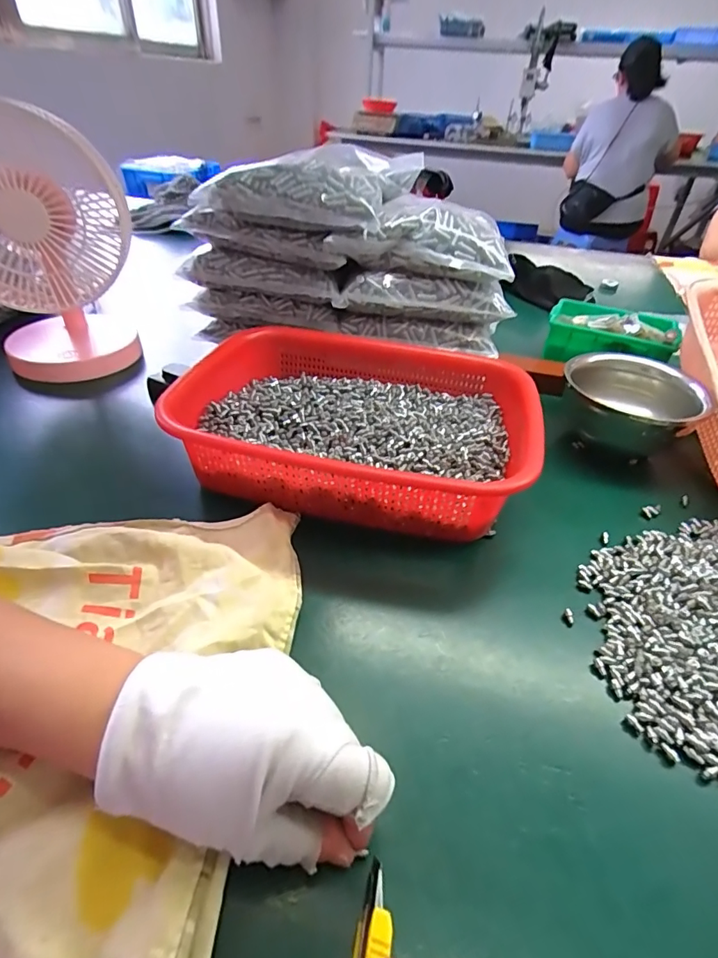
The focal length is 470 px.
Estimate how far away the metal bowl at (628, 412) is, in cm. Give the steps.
Edges: (565, 364), (709, 412)
Real size ≈ 15.1 cm
Size in pixels = √((709 − 565)² + (412 − 364)²) = 152 px
Distance = focal length × real size / size in pixels = 470 × 15.1 / 152 = 46.7 cm
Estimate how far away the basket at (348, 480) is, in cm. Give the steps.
Edges: (160, 397), (544, 466)
Real size ≈ 33.0 cm
Size in pixels = √((544 − 160)² + (466 − 397)²) = 390 px
Distance = focal length × real size / size in pixels = 470 × 33.0 / 390 = 39.8 cm
